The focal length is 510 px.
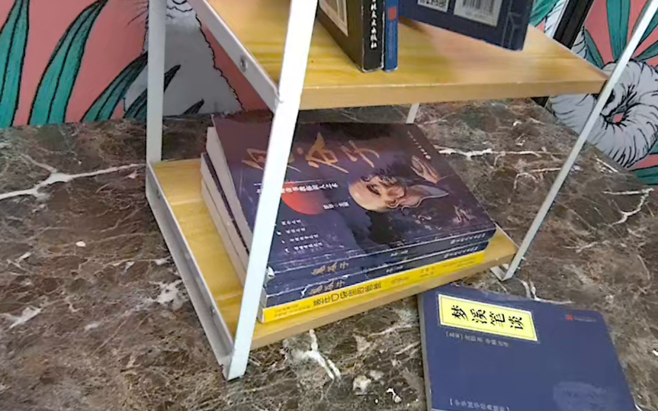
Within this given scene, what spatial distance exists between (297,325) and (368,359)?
7.1 centimetres

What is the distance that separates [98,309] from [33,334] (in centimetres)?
4.0

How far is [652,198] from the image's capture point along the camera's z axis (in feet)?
2.343

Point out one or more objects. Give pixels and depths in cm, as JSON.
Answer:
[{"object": "purple books", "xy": [358, 198], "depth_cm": 42.2}, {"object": "yellow book", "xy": [364, 290], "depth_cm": 39.5}]

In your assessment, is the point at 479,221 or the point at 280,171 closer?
the point at 280,171

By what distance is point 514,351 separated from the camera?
0.422 metres

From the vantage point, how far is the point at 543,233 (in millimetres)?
585

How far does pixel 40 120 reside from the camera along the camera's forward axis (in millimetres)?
560

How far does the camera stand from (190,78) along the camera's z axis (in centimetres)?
61.4

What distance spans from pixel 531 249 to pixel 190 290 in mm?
364

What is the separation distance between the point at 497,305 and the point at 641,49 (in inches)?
23.49

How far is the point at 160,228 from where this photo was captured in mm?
469

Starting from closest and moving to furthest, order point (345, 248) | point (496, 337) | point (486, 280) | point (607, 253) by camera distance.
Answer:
point (345, 248)
point (496, 337)
point (486, 280)
point (607, 253)

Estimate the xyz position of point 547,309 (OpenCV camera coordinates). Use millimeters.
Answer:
(210, 93, 464)

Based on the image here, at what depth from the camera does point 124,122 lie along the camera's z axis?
0.576 meters

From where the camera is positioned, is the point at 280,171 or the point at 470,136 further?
the point at 470,136

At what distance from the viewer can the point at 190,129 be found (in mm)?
598

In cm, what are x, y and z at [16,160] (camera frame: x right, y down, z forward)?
(-27.0, -3.6, 50.0)
